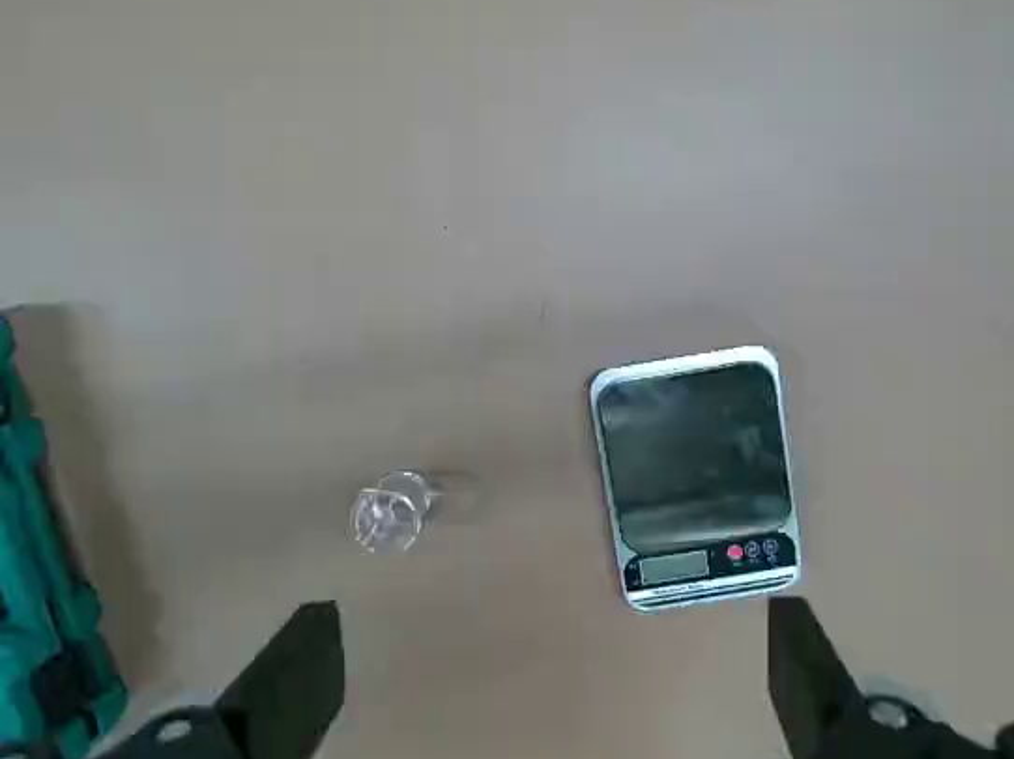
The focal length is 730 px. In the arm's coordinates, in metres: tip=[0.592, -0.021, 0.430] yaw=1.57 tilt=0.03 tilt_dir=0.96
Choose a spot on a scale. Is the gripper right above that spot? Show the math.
Scale: at (693, 440)
Spot straight below the gripper: (579, 348)
Error right in the image ≈ 0.086 m
Error up in the image ≈ -0.068 m
Image right, in the arm's axes = (cos(yaw), sin(yaw)) = (cos(1.57), sin(1.57)) = (0.001, 1.000)
Image up, in the arm's axes = (-sin(yaw), cos(yaw)) = (-1.000, 0.001)
Move = error right × image right + error up × image up = 0.086 × (0.001, 1.000) + (-0.068) × (-1.000, 0.001) = (0.068, 0.086) m
Goal = tip + move = (0.592, -0.021) + (0.068, 0.086) = (0.660, 0.065) m
Length of the move = √(0.068² + 0.086²) = 0.110 m
Lined up (within 0.02 m)? 0.110 ≥ 0.02, so no
